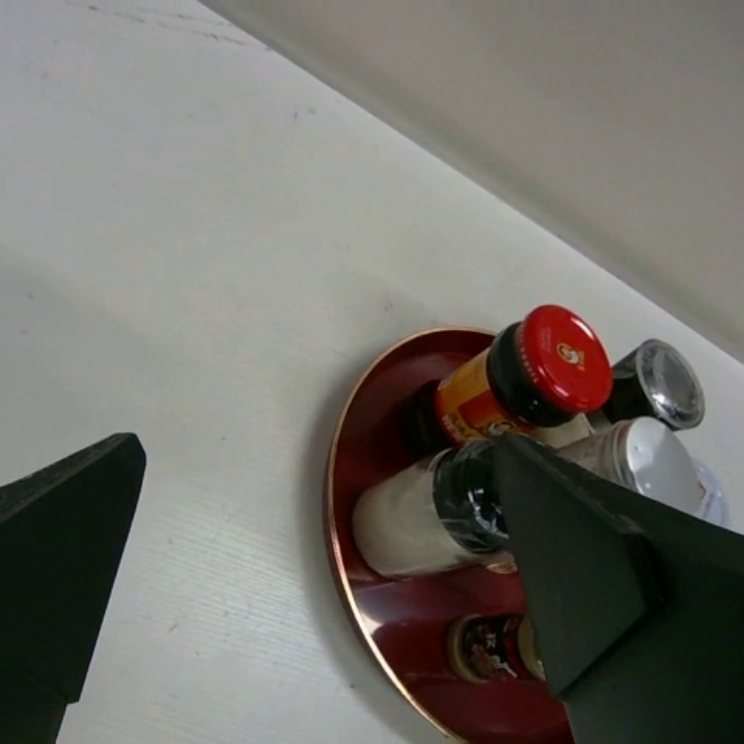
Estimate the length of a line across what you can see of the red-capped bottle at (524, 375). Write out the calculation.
Real span ~ 14.0 cm
Edge pixels: (403, 427), (600, 344)
Apparent span = sqrt((600 - 403)**2 + (427 - 344)**2) = 214 px
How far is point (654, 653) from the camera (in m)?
0.075
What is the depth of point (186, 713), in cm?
30.4
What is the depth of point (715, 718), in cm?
6.7
